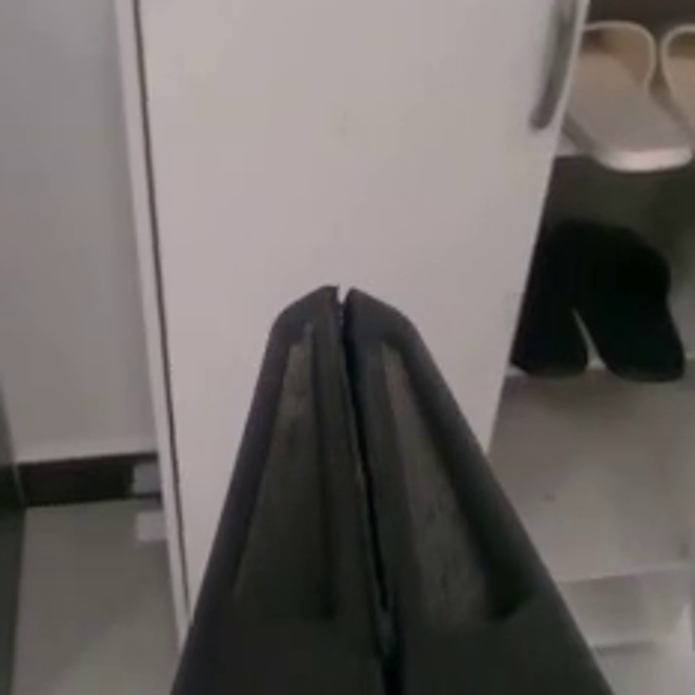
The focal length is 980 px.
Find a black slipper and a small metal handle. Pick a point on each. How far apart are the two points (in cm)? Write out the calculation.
Black slipper: at (618, 281), depth ≈ 88.3 cm
Small metal handle: at (568, 10), depth ≈ 56.1 cm
Difference in the image plane ≈ 19.5 cm
Depth difference = 88.3 - 56.1 = 32.2 cm
Distance = sqrt(difference in the image plane^2 + depth difference^2) = sqrt(19.5^2 + 32.2^2) = 37.6 cm
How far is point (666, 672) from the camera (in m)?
1.031
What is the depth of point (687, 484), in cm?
96.1
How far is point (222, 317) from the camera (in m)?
0.693
